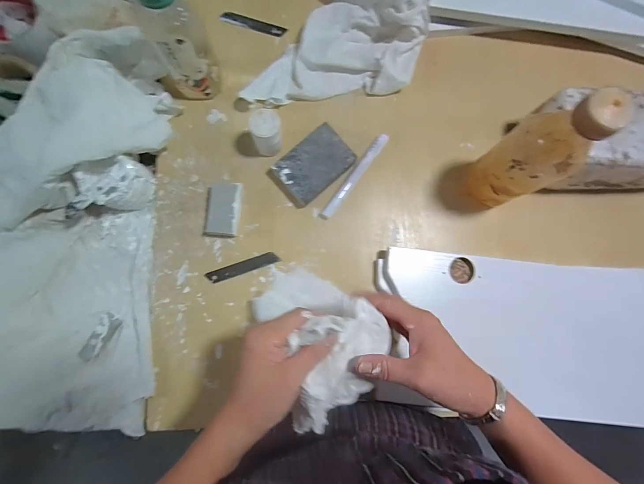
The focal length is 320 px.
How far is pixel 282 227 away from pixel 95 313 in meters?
0.272

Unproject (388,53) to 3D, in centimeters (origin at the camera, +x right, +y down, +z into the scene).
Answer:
(9.3, -26.3, 44.8)

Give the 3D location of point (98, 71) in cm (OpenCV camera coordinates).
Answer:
(-27.2, -20.7, 38.9)

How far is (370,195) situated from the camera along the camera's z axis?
459 mm

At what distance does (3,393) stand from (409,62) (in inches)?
27.49

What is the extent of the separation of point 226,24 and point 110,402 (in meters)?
0.545

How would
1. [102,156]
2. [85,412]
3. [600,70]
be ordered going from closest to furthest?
[102,156], [85,412], [600,70]

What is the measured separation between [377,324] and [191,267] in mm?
262

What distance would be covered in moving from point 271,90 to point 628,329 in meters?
0.630

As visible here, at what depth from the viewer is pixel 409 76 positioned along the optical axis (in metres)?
0.466

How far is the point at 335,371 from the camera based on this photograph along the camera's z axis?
295mm

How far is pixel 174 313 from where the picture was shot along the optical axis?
0.420m

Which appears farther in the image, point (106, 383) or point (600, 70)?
point (600, 70)

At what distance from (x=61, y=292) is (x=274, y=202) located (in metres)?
0.306

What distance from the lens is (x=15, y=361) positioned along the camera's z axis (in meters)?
0.409

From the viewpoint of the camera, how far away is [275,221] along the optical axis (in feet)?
1.453

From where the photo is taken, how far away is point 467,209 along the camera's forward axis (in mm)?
475

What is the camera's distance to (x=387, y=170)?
1.541 ft

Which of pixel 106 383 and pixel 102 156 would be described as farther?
pixel 106 383

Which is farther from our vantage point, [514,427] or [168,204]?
[168,204]

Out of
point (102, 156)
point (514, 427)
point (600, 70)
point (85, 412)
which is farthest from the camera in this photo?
point (600, 70)

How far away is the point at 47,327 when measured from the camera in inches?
16.45

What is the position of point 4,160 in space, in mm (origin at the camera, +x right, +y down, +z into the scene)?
(-410, -105, 413)
